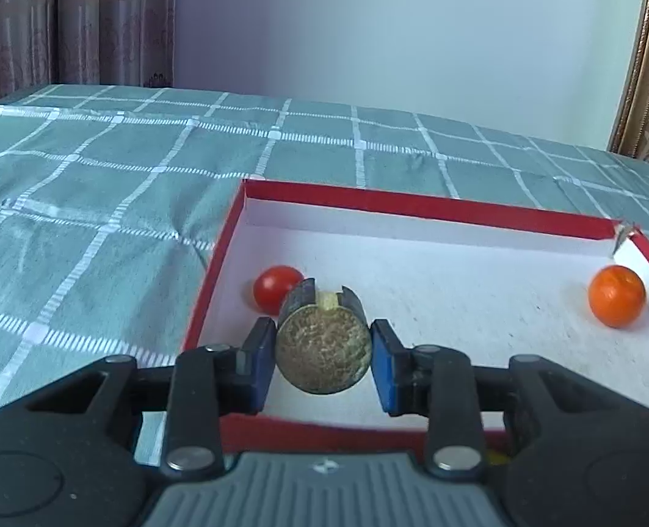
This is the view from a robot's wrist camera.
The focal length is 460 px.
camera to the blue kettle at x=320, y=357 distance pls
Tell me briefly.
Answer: I don't see a blue kettle.
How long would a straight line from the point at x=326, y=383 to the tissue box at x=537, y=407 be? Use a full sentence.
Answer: I can't answer that: there isn't a tissue box in the photo.
At which pixel can you see an orange fruit, and how far away, in inches?
Answer: x=617, y=297, 10.1 in
